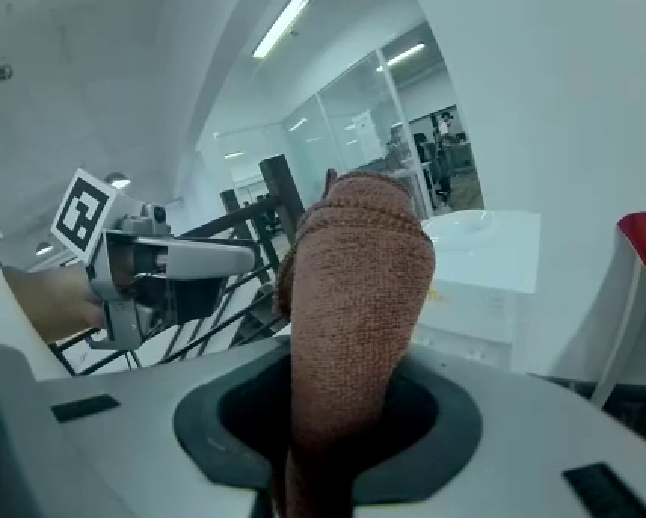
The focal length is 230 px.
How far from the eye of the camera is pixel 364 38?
2032 millimetres

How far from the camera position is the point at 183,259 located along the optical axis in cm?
18.7

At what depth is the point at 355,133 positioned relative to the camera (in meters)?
3.057

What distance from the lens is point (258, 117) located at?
367.2cm

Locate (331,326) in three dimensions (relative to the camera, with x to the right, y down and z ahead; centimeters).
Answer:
(0.3, 2.2, 7.4)

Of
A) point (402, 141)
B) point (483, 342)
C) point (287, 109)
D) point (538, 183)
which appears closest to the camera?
point (483, 342)

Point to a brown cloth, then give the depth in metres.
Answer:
(356, 286), 0.071 metres

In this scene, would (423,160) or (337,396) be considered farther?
(423,160)

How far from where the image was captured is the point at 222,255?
0.193 metres

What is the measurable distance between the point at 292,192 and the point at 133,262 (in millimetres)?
1407

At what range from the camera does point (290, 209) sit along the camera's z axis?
1531mm

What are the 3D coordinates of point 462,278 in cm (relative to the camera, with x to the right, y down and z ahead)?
(19.9, 3.3, 29.8)

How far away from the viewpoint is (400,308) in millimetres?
74

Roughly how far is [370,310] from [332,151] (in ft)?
12.954

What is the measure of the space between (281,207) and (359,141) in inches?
87.93

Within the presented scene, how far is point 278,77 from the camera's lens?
3.265 m

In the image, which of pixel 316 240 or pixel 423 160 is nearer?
pixel 316 240

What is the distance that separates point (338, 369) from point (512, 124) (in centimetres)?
69.3
